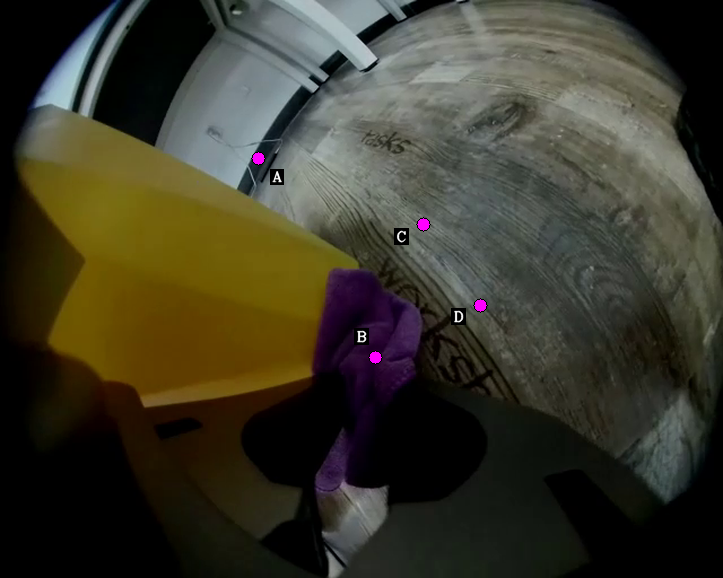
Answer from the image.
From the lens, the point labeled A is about 81.4 centimetres away.
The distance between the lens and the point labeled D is 9.1 centimetres.
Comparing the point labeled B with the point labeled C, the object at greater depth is the point labeled C.
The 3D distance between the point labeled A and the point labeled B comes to 133.0 centimetres.
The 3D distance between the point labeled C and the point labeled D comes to 7.3 centimetres.
